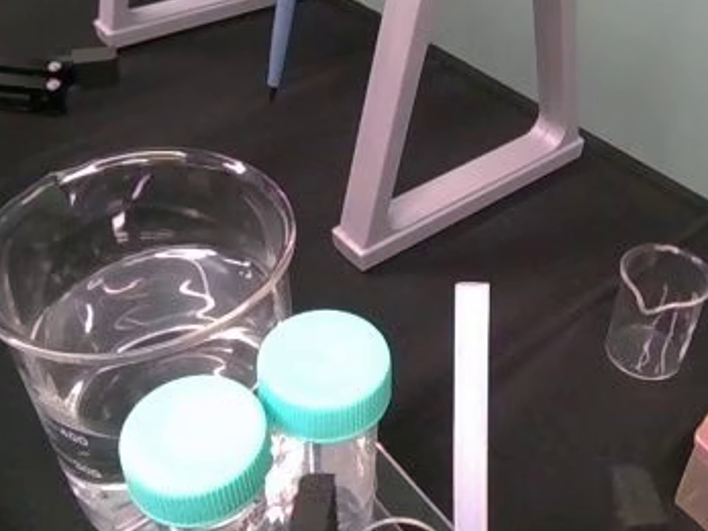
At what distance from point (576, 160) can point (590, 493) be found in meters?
0.222

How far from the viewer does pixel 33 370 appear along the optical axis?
0.230m

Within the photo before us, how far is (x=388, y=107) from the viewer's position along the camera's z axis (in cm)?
35.9

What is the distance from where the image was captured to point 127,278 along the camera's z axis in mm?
289

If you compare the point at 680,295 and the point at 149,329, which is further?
the point at 680,295

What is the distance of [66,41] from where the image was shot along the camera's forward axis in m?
0.585

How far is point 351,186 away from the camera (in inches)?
15.48

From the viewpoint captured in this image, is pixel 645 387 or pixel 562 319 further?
pixel 562 319

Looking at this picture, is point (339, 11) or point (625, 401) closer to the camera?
point (625, 401)

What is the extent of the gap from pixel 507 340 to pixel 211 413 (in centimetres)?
20.7

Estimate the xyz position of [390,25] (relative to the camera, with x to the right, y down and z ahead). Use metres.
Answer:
(0.016, -0.105, 0.345)

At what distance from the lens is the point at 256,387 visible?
0.741 feet

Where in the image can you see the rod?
(472, 456)

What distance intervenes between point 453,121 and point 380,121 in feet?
0.498

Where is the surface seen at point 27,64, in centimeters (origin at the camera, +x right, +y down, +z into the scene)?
(-13.9, -8.7, 35.2)

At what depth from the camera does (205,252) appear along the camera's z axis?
0.296 metres

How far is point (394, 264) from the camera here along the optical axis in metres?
0.412

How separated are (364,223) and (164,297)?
13.5cm
